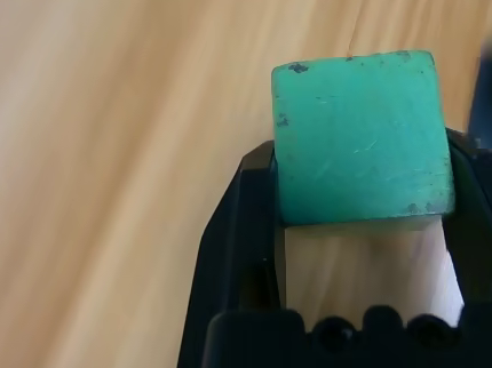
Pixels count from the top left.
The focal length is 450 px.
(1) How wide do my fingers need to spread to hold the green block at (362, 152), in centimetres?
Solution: 4.2
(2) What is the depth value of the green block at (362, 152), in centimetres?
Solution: 11.1
